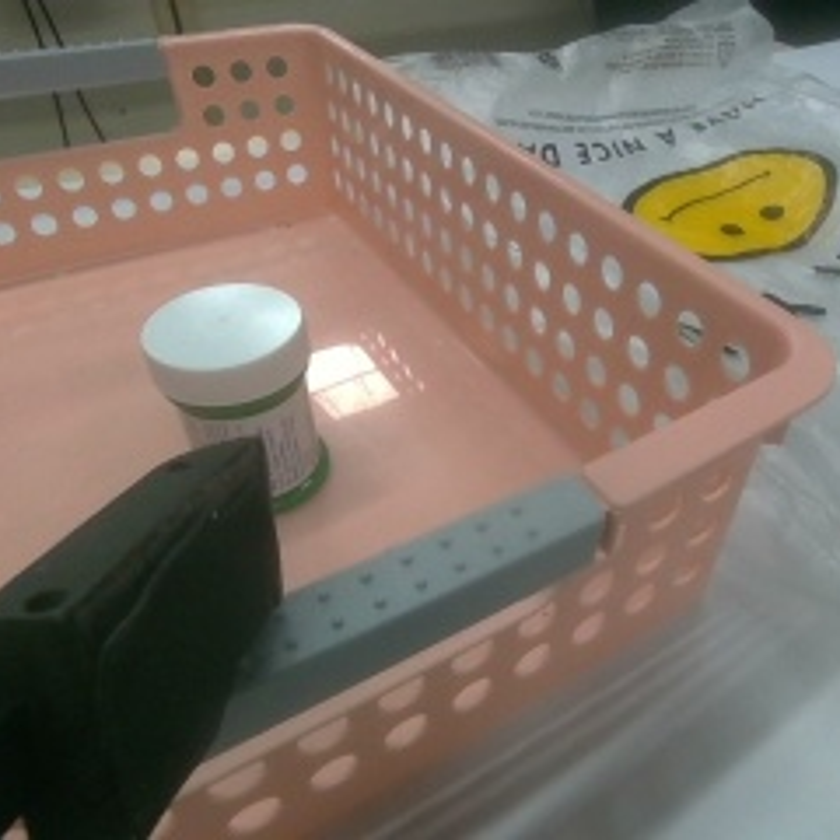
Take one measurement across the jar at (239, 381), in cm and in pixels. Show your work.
Actual size ≈ 6.4 cm
Edge pixels: (209, 289), (282, 508)
Apparent size = √((282 - 209)² + (508 - 289)²) = 231 px
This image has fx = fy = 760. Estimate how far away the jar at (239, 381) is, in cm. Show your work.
Distance = focal length · actual size / apparent size = 760 · 6.4 / 231 = 21.1 cm
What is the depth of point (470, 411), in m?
0.259
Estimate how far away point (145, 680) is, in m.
0.062
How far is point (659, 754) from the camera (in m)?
0.174
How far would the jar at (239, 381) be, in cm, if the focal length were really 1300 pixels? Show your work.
Distance = focal length · actual size / apparent size = 1300 · 6.4 / 231 = 36.0 cm
